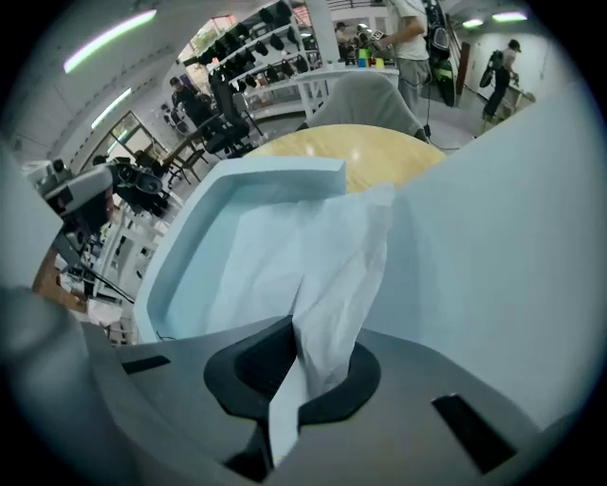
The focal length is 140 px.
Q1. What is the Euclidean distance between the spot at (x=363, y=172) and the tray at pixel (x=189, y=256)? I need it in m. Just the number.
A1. 0.312

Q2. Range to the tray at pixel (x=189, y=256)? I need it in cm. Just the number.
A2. 20.0

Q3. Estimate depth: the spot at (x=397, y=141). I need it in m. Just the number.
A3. 0.213

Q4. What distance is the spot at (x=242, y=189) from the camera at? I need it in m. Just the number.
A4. 0.218

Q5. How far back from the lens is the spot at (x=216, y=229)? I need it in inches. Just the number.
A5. 8.6

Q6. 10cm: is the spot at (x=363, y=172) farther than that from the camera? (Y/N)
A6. Y

